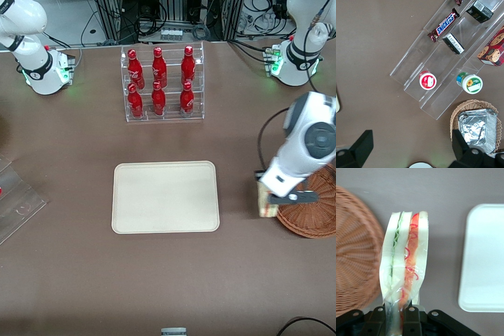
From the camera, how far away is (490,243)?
1.087 feet

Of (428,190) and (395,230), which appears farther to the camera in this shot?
(428,190)

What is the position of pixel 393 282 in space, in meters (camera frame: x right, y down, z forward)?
(-0.026, 0.030, 0.131)

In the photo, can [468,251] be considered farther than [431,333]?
Yes

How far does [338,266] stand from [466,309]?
343mm

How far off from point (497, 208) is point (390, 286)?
0.296m

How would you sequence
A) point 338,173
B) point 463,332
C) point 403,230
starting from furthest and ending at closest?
point 338,173
point 403,230
point 463,332

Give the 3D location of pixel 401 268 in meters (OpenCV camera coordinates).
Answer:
(-0.018, 0.017, 0.138)

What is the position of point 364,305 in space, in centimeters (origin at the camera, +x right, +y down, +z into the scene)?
(-12.5, 11.9, 29.8)

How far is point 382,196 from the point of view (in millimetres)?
296

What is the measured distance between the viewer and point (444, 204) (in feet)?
1.009

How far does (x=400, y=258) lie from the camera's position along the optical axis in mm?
143

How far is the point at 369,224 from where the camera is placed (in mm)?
253

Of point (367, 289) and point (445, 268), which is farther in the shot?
point (445, 268)

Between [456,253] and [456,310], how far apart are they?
0.158 metres

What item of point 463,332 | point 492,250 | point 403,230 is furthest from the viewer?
point 492,250

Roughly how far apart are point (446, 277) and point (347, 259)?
245 mm

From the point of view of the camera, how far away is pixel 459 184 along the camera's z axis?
0.299m

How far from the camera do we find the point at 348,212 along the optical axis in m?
0.287

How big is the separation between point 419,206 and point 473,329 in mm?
365

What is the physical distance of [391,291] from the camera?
128 mm

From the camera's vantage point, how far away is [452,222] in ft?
1.045

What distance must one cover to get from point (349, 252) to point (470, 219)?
286 mm
